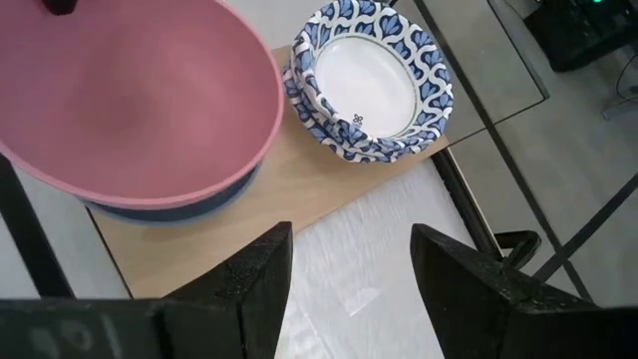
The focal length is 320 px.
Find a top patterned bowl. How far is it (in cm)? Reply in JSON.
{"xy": [369, 86], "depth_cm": 37.1}
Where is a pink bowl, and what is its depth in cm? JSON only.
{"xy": [143, 96], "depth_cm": 21.9}
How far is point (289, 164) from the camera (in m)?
0.34
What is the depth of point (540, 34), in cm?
221.8
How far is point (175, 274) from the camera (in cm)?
27.9
